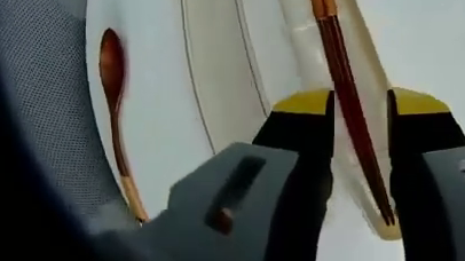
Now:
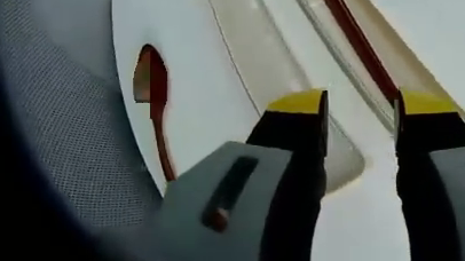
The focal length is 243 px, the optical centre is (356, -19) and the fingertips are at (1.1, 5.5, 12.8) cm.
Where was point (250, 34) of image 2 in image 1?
[216, 44]
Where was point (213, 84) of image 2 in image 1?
[169, 93]
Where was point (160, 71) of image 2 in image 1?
[118, 64]
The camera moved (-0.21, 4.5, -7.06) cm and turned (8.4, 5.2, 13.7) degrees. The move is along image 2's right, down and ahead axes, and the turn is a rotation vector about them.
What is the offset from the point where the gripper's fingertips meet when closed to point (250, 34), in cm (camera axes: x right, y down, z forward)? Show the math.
Same point in image 1: (216, 44)
Lens distortion: too large to triangulate
Depth ~ 20.8 cm
Right of the camera ~ -9.9 cm
Down from the camera ~ 5.0 cm
From the fingertips = (right, down, depth) - fingertips = (-9.9, 5.0, 20.8) - (1.1, 5.5, 12.8) = (-11.0, -0.5, 8.0) cm
Would the fingertips close on that exact spot? no
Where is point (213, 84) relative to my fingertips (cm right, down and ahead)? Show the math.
Same point in image 1: (169, 93)
Lens distortion: too large to triangulate
Depth ~ 17.4 cm
Right of the camera ~ -12.7 cm
Down from the camera ~ 9.1 cm
From the fingertips = (right, down, depth) - fingertips = (-12.7, 9.1, 17.4) - (1.1, 5.5, 12.8) = (-13.8, 3.6, 4.6) cm
Would the fingertips close on that exact spot? no
